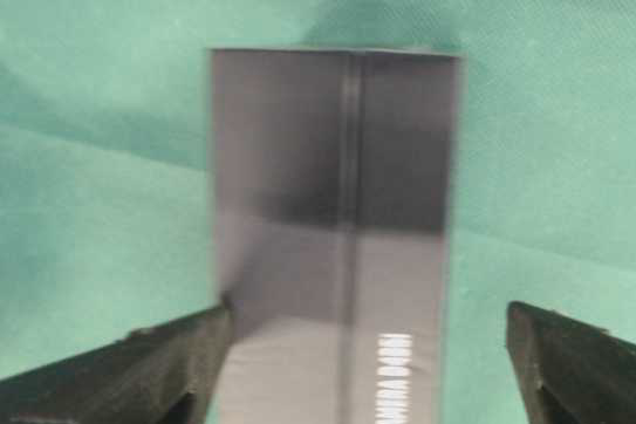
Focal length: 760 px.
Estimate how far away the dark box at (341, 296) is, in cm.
17.0
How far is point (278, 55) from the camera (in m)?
0.155
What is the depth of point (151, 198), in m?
0.263
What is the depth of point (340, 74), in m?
0.155
